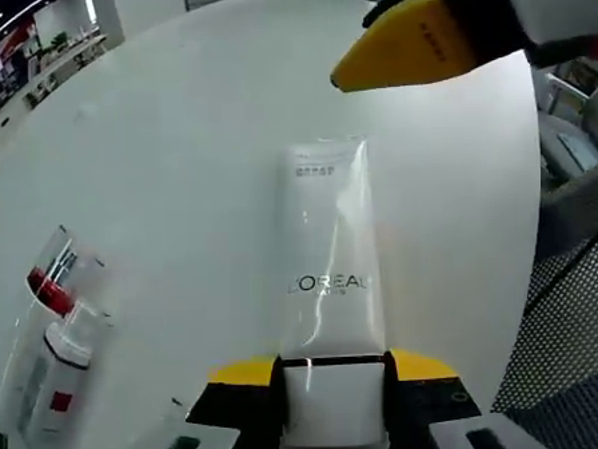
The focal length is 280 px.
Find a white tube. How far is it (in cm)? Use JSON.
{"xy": [333, 309], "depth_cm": 11.6}
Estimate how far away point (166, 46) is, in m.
0.452
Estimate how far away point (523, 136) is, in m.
0.225
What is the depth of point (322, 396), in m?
0.090
